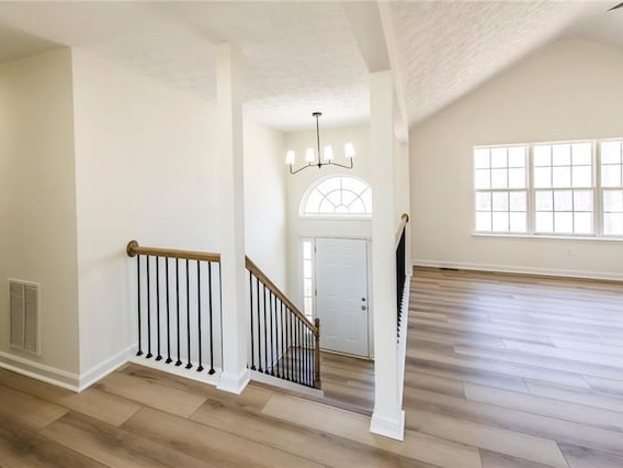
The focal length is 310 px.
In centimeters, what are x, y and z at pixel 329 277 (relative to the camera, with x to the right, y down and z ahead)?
(33, 78, 562)

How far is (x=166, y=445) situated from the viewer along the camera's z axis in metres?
1.68

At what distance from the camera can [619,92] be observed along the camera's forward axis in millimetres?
4704

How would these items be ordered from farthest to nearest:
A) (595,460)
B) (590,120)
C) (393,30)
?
(590,120), (393,30), (595,460)

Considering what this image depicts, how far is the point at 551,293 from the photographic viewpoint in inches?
164

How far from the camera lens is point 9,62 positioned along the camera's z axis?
7.80 feet

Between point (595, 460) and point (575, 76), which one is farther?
point (575, 76)

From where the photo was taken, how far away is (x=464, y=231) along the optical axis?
221 inches

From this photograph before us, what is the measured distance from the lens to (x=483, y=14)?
2.79 metres

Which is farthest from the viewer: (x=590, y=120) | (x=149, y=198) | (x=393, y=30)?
(x=590, y=120)

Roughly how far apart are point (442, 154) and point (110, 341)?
560 cm

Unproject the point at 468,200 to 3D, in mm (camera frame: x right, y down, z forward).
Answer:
(2803, -597, 5578)

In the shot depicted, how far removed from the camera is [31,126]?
2333 mm

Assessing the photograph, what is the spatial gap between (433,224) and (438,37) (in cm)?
358

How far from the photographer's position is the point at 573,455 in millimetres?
1587

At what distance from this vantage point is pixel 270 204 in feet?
16.9

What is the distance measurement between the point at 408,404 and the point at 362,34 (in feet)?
7.04

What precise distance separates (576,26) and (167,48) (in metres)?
5.64

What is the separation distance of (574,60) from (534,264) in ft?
10.6

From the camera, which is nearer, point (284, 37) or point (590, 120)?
point (284, 37)

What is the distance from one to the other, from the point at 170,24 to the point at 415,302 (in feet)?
11.8

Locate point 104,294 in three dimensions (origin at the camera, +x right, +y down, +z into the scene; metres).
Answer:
(-1.59, 0.47, 2.40)

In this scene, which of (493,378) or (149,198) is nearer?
(493,378)
